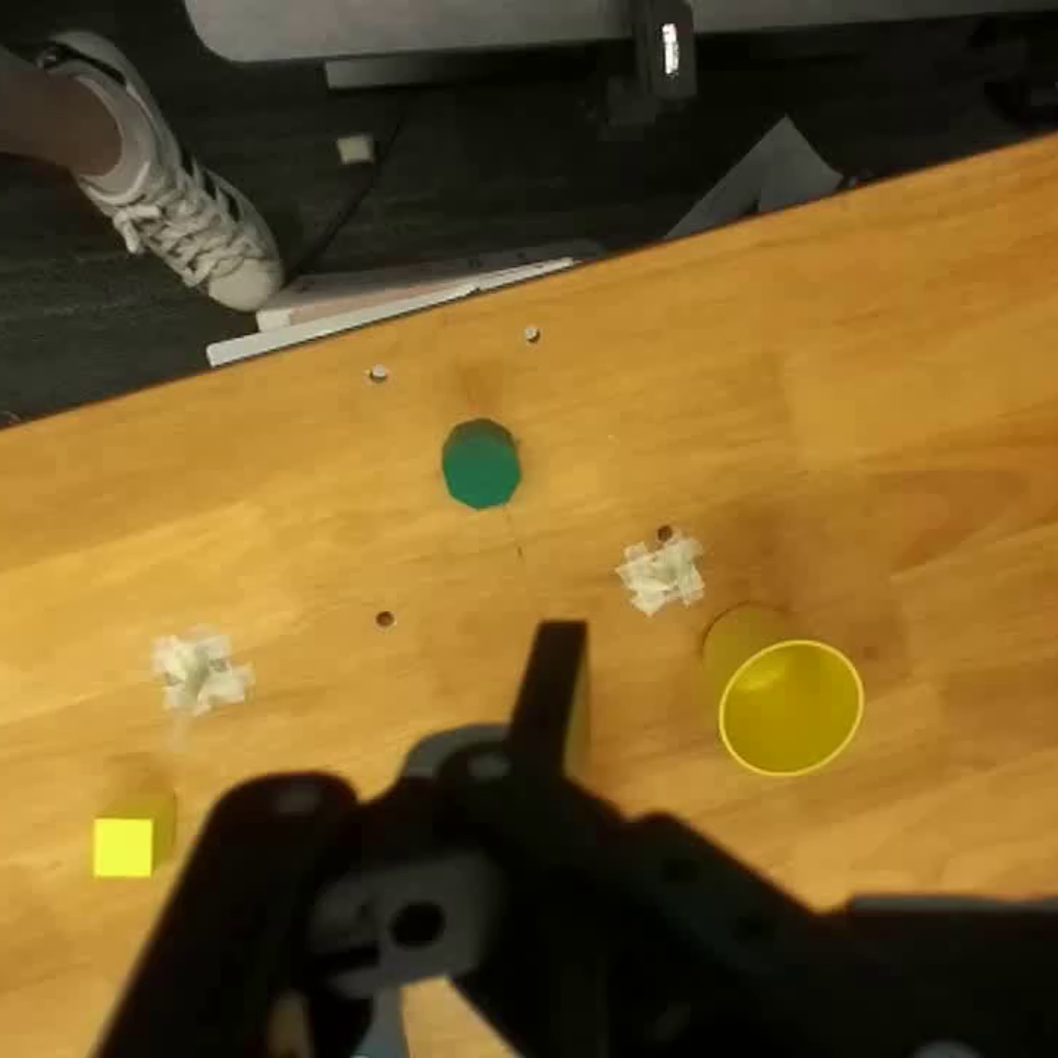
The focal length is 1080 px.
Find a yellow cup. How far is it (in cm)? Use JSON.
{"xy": [781, 678], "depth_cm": 63.6}
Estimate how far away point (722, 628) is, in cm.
60.9
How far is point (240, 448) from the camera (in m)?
0.543
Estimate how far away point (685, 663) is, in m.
0.630
